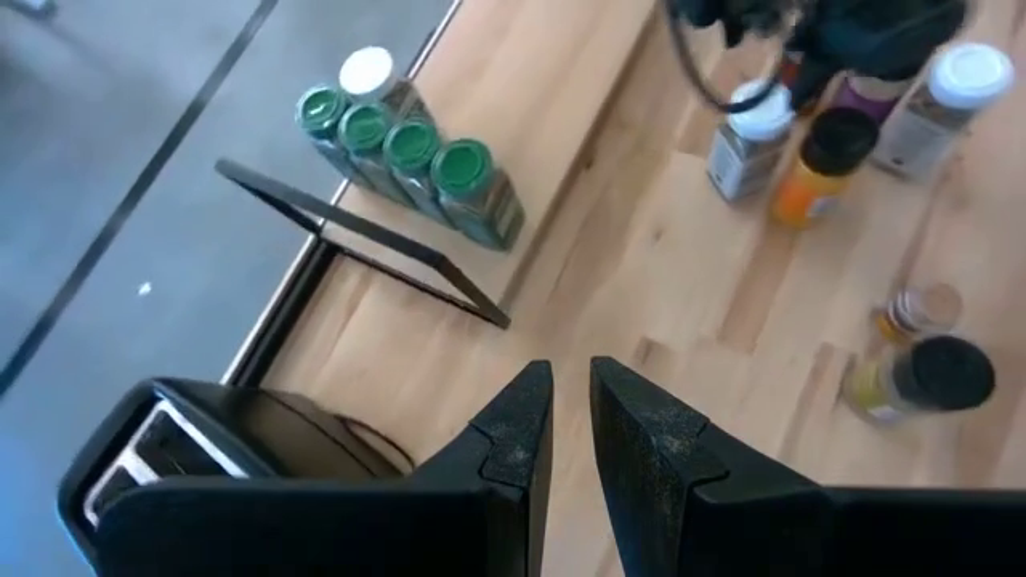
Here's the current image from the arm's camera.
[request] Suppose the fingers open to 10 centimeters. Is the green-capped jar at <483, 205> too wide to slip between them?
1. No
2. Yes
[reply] 1
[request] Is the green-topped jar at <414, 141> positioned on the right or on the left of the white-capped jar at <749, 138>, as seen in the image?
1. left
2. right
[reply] 1
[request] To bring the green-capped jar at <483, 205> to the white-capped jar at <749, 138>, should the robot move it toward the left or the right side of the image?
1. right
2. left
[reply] 1
